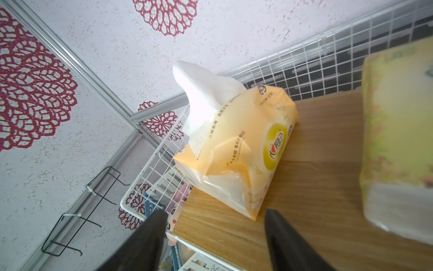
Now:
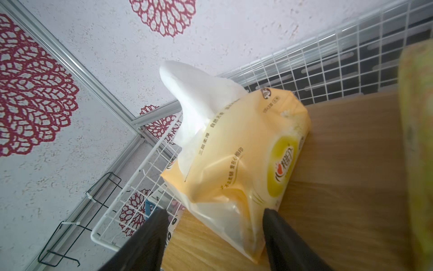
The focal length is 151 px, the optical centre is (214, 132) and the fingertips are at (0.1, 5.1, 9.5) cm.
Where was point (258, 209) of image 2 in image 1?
[257, 177]
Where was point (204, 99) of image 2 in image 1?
[211, 93]
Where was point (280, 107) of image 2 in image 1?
[273, 101]
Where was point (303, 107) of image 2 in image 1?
[291, 101]
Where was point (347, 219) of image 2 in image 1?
[323, 184]
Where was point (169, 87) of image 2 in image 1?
[180, 83]
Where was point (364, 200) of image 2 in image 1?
[335, 170]
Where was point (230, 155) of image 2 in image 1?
[235, 136]
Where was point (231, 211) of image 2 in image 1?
[235, 180]
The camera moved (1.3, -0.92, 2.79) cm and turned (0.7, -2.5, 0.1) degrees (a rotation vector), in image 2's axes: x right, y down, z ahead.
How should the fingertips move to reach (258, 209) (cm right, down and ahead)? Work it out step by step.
In image 1: (257, 177)
Lens distortion: small
Corrected for the turn = (257, 177) rotated by (-0.7, 2.5, -0.1) degrees = (264, 180)
Shift in y = 180 - 209 = -29 px
Pixels from centre = 180 - 132 = 48 px
Depth = (focal length * move down - pixels from centre * move ahead) / shift = (151 * (-0.92) - 48 * 2.79) / (-29) = (-138.92 - 133.92) / (-29) = -272.84 / (-29) = 9.4 cm
Right of the camera: about 2.7 cm
Down from the camera: about 4.4 cm
Offset = (right, down, depth) - fingertips = (2.7, 4.4, 9.4) - (0.1, 5.1, 9.5) = (2.6, -0.7, -0.1) cm
Between the fingers? maybe
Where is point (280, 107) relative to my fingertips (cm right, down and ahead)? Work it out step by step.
In image 1: (273, 101)
Lens distortion: small
Corrected for the turn = (273, 101) rotated by (-0.7, 2.5, -0.1) degrees = (281, 102)
Shift in y = 102 - 107 = -5 px, too small to triangulate
Depth by eye: about 12.7 cm
Right of the camera = (x - centre x) * depth / focal length = (280 - 214) * 12.7 / 151 = 5.6 cm
Down from the camera = (y - centre y) * depth / focal length = (107 - 132) * 12.7 / 151 = -2.1 cm
Offset = (right, down, depth) - fingertips = (5.6, -2.1, 12.7) - (0.1, 5.1, 9.5) = (5.5, -7.2, 3.2) cm
Between the fingers? no
